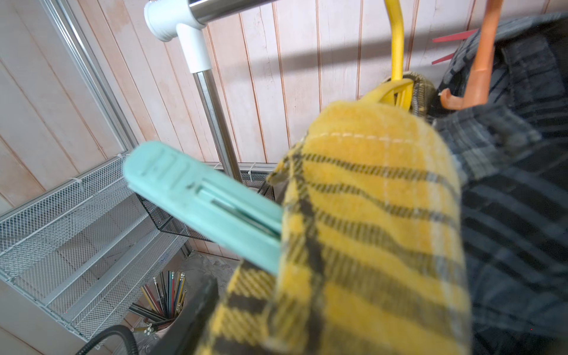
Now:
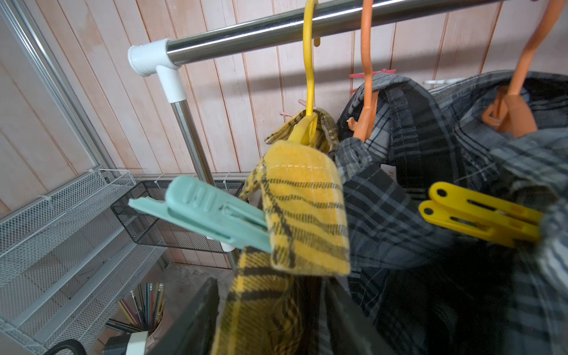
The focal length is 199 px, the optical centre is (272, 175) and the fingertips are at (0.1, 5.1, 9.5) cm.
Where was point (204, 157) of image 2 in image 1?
[230, 142]
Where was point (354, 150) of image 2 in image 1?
[486, 125]
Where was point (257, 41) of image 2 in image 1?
out of view
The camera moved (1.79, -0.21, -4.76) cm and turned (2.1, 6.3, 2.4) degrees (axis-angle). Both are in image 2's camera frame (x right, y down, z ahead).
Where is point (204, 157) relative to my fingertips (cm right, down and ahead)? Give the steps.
Match in image 1: (230, 142)
Lens distortion: small
Corrected for the turn = (230, 142) rotated by (-2.1, -6.3, -2.4) degrees = (206, 151)
Parallax in y = 151 - 157 = -6 px, too small to triangulate
Depth: about 28.0 cm
Right of the camera: about -9.6 cm
Down from the camera: about -2.3 cm
Offset = (right, down, depth) - fingertips = (-9.6, -2.3, 28.0) - (0.1, 5.1, 9.5) = (-9.7, -7.4, 18.5) cm
Would closing now pinch that exact spot? no
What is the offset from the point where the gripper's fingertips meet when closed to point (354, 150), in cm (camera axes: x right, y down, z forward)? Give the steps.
Match in image 1: (486, 125)
Lens distortion: small
Corrected for the turn = (486, 125) rotated by (-2.1, -6.3, -2.4) degrees = (440, 130)
Parallax in x = 440 - 354 = 86 px
Pixels from centre = 440 - 272 = 168 px
Depth = (focal length * move right - pixels from centre * move ahead) / parallax = (199 * 1.79 - 168 * (-4.76)) / 86 = (356.21 - (-799.68)) / 86 = 1155.89 / 86 = 13.4 cm
Right of the camera = (x - centre x) * depth / focal length = (354 - 272) * 13.4 / 199 = 5.5 cm
Down from the camera = (y - centre y) * depth / focal length = (150 - 175) * 13.4 / 199 = -1.7 cm
Offset = (right, down, depth) - fingertips = (5.5, -1.7, 13.4) - (0.1, 5.1, 9.5) = (5.4, -6.8, 3.9) cm
Would closing now pinch that exact spot? no
